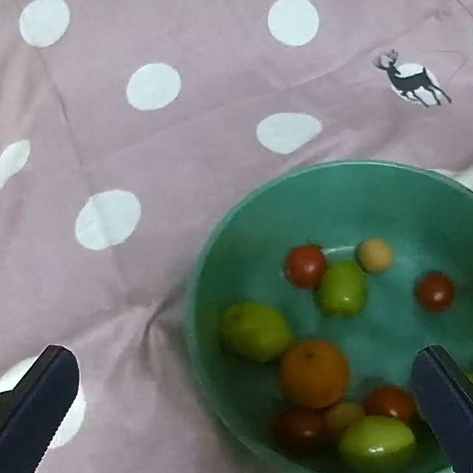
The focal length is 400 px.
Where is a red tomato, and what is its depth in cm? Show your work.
Pixel: (305, 261)
Opposite edges: (306, 244), (306, 288)
Size in the image = 288 - 244 = 44 px
Real size: about 3.1 cm
Distance from the camera = focal length * real size / size in the image = 400 * 3.1 / 44 = 28.2 cm
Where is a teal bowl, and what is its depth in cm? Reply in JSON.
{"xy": [435, 224], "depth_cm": 26.0}
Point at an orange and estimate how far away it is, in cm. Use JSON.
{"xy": [313, 370], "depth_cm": 21.6}
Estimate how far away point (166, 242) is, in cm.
33.1
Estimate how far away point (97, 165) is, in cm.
39.9
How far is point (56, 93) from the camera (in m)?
0.441
